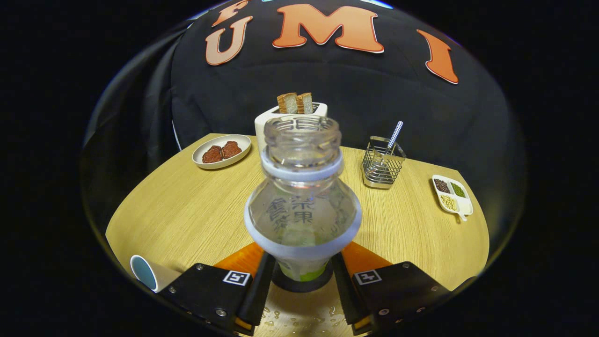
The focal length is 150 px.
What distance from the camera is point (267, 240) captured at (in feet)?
0.24

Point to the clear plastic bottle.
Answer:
[302,201]

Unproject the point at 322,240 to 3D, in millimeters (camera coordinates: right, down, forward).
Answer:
(9, 37, 69)

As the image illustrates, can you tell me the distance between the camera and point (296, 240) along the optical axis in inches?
2.71

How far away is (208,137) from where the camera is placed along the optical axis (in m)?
0.59

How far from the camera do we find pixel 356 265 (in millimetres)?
82

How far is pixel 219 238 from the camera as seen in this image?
19.5 cm

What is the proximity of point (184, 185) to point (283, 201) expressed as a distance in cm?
36.9

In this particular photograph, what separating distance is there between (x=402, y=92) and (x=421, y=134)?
0.16 meters

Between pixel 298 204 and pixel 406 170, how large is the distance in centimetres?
41.9

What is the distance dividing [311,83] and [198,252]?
533 mm

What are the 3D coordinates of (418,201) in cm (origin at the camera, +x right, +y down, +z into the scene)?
(24.9, 6.8, 26.0)

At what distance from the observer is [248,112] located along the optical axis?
1.712 ft

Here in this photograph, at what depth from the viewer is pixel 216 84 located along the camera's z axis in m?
0.47

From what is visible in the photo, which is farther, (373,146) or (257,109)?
(257,109)

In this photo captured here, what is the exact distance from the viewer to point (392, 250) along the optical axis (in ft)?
0.58

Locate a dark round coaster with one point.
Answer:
(302, 286)

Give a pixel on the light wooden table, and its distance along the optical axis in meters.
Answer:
(187, 210), 0.233 meters

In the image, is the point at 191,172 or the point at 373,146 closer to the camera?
the point at 373,146

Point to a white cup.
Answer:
(149, 273)

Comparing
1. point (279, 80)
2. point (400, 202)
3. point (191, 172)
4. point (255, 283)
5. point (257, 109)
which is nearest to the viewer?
point (255, 283)
